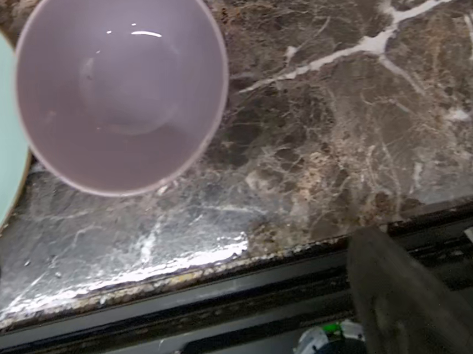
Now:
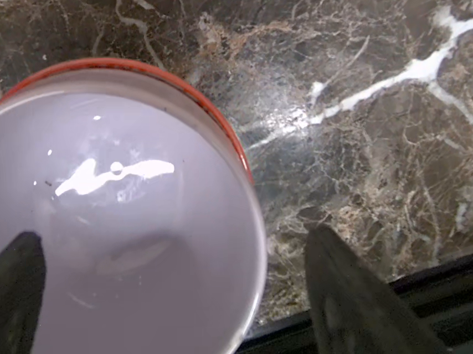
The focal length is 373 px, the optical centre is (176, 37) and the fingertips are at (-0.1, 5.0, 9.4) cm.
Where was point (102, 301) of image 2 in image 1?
[109, 143]
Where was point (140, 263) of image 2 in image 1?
[140, 132]
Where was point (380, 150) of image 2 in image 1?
[342, 106]
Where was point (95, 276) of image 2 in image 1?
[108, 130]
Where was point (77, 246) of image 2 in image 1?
[101, 111]
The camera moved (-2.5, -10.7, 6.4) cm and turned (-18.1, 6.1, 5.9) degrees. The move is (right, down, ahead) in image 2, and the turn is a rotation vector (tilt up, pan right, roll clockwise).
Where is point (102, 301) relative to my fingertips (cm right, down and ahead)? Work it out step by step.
In image 1: (109, 143)
Lens distortion: small
Without the rotation = (109, 143) rotated by (18.1, -6.1, -5.9) degrees = (76, 32)
Parallax in y = 32 - 301 = -269 px
Pixels from centre = 32 - 37 = -5 px
Depth = (focal length × move down - pixels from centre × move ahead) / parallax = (373 × (-10.7) - (-5) × 6.4) / (-269) = (-3991.1 - (-32)) / (-269) = -3959.1 / (-269) = 14.7 cm
Right of the camera ≈ -2.9 cm
Down from the camera ≈ 9.8 cm
Offset = (right, down, depth) - fingertips = (-2.9, 9.8, 14.7) - (-0.1, 5.0, 9.4) = (-2.8, 4.8, 5.3) cm
Between the fingers? no
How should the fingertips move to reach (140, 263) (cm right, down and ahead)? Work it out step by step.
In image 1: (140, 132)
Lens distortion: small
Without the rotation = (140, 132) rotated by (18.1, -6.1, -5.9) degrees = (105, 18)
Parallax in y = 18 - 263 = -245 px
Pixels from centre = 18 - 37 = -19 px
Depth = (focal length × move down - pixels from centre × move ahead) / parallax = (373 × (-10.7) - (-19) × 6.4) / (-245) = (-3991.1 - (-121.6)) / (-245) = -3869.5 / (-245) = 15.8 cm
Right of the camera ≈ -1.5 cm
Down from the camera ≈ 9.0 cm
Offset = (right, down, depth) - fingertips = (-1.5, 9.0, 15.8) - (-0.1, 5.0, 9.4) = (-1.4, 4.0, 6.4) cm
Between the fingers? no
